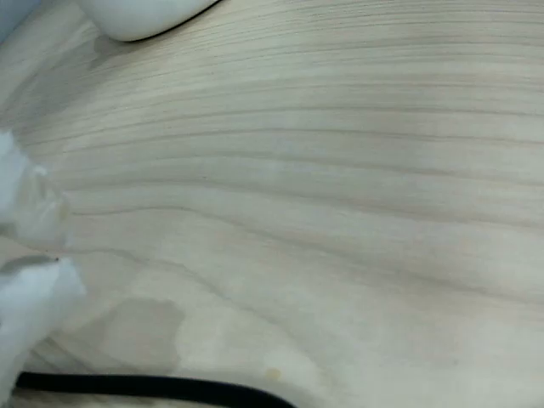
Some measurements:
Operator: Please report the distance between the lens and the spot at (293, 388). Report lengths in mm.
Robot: 74
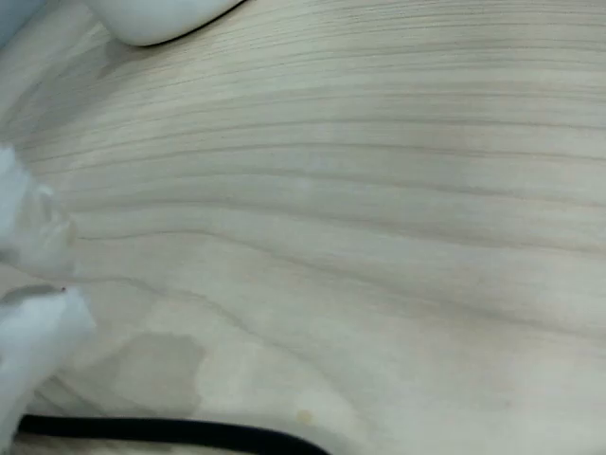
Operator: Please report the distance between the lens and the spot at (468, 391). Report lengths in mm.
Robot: 70
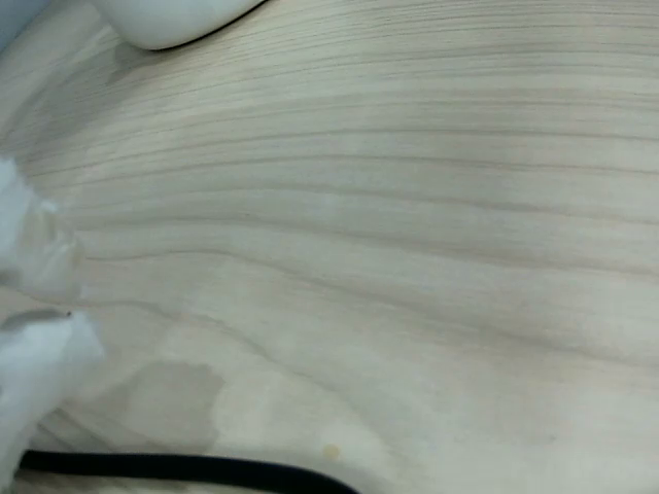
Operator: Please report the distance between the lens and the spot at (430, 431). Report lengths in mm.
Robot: 73
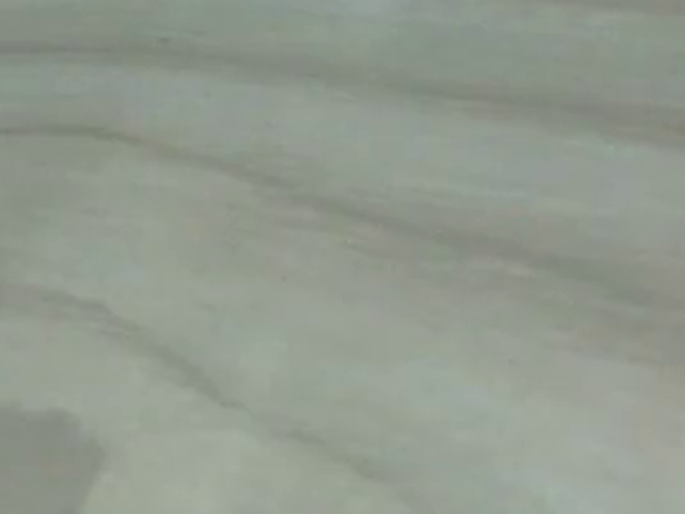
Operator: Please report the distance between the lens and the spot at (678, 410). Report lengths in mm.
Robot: 78
